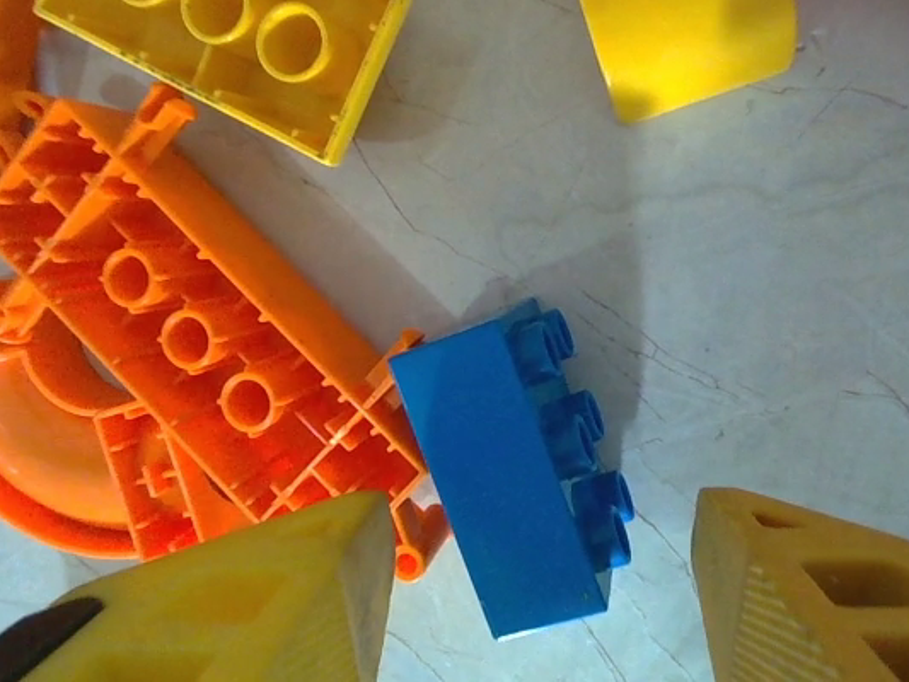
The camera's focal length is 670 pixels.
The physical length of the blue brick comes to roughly 5 centimeters.
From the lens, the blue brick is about 10 centimeters away.
